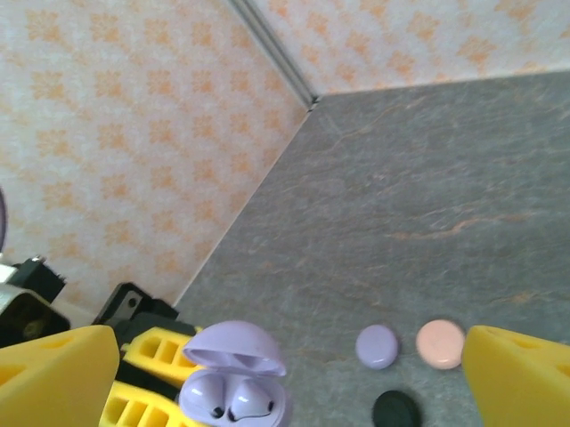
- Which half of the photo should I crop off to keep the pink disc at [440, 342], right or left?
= left
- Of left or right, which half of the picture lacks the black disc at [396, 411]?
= left
